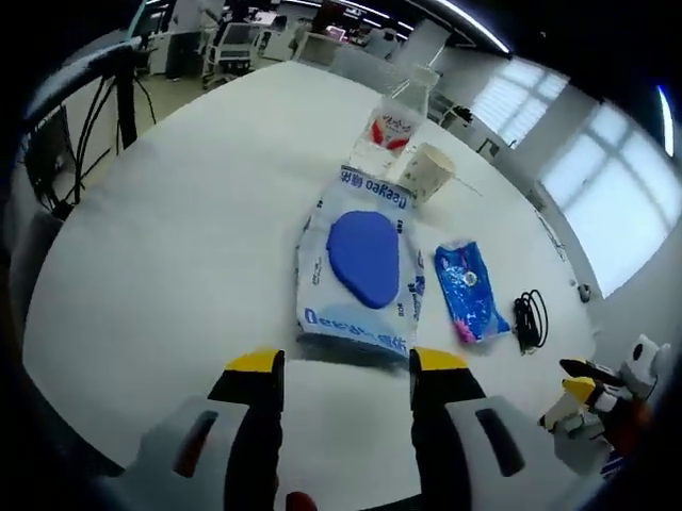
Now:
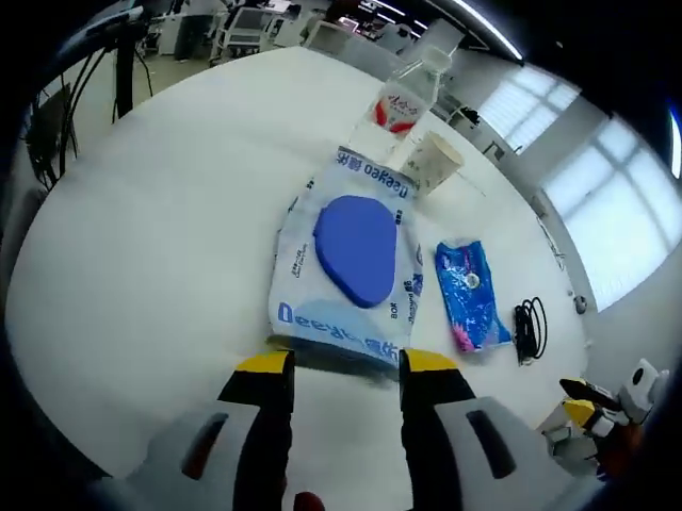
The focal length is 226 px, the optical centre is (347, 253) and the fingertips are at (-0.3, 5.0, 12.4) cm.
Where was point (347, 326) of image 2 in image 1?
[362, 324]
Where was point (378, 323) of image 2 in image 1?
[388, 320]
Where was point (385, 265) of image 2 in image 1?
[390, 271]
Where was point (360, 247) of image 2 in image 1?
[368, 256]
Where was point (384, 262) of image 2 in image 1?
[388, 268]
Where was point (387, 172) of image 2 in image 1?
[386, 186]
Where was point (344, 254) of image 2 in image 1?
[355, 264]
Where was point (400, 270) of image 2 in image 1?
[403, 274]
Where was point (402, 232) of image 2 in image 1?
[403, 240]
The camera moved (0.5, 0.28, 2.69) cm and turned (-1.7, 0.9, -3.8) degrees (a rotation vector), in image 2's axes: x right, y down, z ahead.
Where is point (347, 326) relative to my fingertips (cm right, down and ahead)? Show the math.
Same point in image 1: (362, 324)
Lens distortion: small
With the camera's turn undone = (362, 324) rotated by (1.7, -0.9, 3.8) degrees = (354, 317)
Disparity in y = 317 - 326 = -9 px, too small to triangulate
Depth by eye ≈ 13.5 cm
Right of the camera ≈ 0.0 cm
Down from the camera ≈ 4.6 cm
Offset = (right, down, depth) - fingertips = (0.0, 4.6, 13.5) - (-0.3, 5.0, 12.4) = (0.3, -0.4, 1.1) cm
If I closed now, would that point be between the fingertips? maybe
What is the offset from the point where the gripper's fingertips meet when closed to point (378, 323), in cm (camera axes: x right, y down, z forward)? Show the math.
Same point in image 1: (388, 320)
Lens distortion: small
With the camera's turn undone = (388, 320) rotated by (1.7, -0.9, 3.8) degrees = (380, 315)
Disparity in y = 315 - 323 = -8 px, too small to triangulate
Depth by eye ≈ 15.9 cm
Right of the camera ≈ 2.3 cm
Down from the camera ≈ 5.1 cm
Offset = (right, down, depth) - fingertips = (2.3, 5.1, 15.9) - (-0.3, 5.0, 12.4) = (2.6, 0.1, 3.5) cm
If I closed now, would that point be between the fingertips? no
